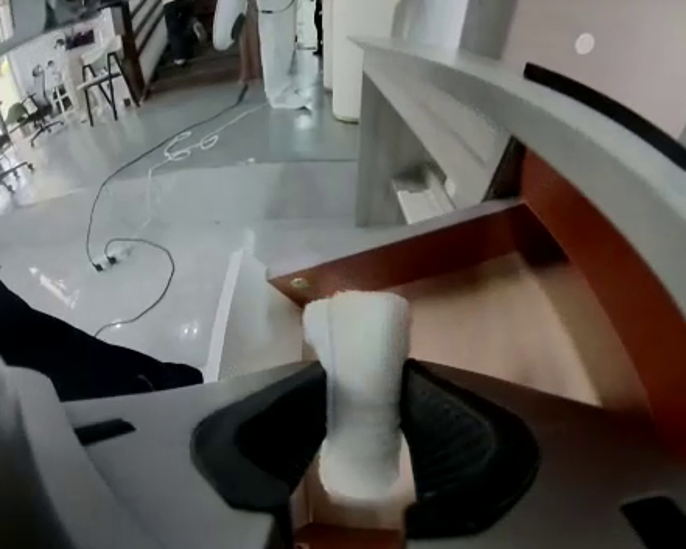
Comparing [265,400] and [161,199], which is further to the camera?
[161,199]

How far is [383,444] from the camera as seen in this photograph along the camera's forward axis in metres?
0.097

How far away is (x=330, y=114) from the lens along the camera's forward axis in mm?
1070

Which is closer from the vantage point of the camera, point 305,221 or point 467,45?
point 467,45

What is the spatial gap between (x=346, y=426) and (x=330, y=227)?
2.927ft

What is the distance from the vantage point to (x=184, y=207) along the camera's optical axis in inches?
33.84

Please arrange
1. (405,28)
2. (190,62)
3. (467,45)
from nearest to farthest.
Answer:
(467,45) → (405,28) → (190,62)

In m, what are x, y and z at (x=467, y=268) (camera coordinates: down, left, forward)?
(-0.003, -0.092, 0.160)

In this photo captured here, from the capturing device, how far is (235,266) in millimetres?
150

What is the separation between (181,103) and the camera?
129.0 cm

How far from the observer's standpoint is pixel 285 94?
111.9 cm

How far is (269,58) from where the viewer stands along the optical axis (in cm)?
97.2

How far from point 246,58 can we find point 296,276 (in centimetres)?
234.4

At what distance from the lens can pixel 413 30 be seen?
0.875 m

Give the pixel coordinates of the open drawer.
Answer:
(534, 314)

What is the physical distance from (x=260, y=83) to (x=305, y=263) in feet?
7.040

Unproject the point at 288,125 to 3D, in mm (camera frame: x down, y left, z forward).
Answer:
(-694, 270, 967)

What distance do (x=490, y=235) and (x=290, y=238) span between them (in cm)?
84.3
